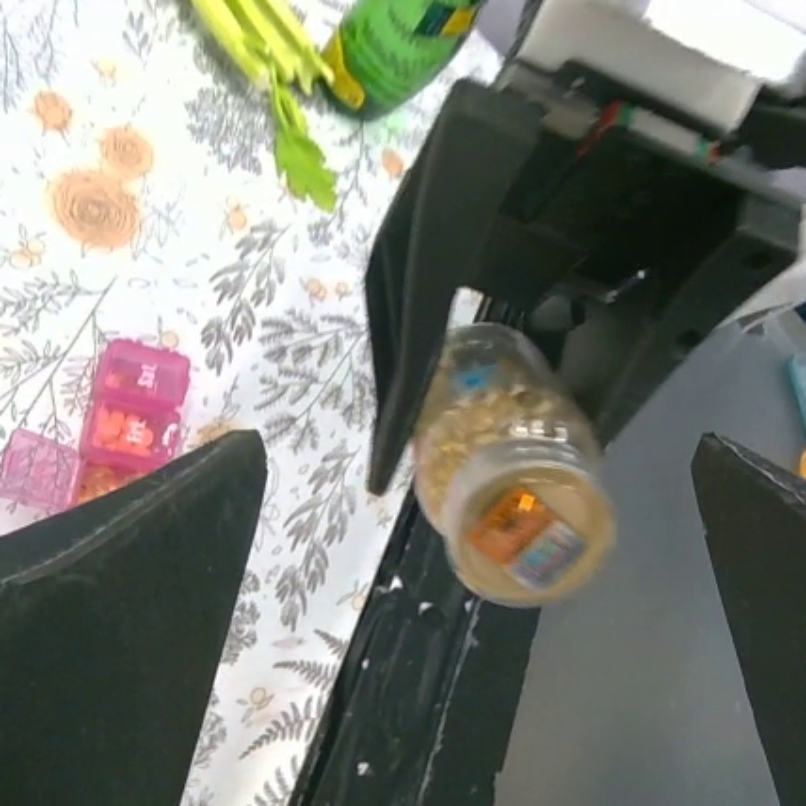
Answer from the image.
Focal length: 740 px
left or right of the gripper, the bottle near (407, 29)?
Left, as far as I can tell.

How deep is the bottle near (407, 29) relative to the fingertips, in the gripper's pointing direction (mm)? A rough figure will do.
Roughly 362 millimeters.

